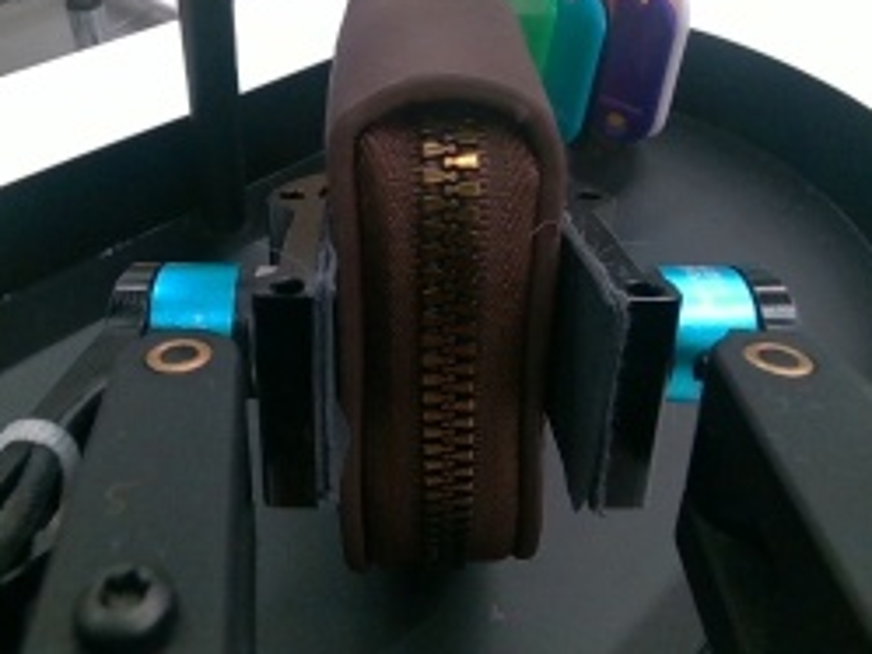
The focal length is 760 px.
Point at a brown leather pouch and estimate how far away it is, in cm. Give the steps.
Pixel: (446, 176)
Endpoints: (337, 248), (557, 240)
Size in pixels = √((557 − 337)² + (248 − 240)²) = 220 px
Actual size ≈ 2.5 cm
Depth = focal length × actual size ÷ size in pixels = 760 × 2.5 ÷ 220 = 8.6 cm
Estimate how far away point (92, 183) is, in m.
0.180
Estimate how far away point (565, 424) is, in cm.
9.0
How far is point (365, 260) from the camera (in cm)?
8.8
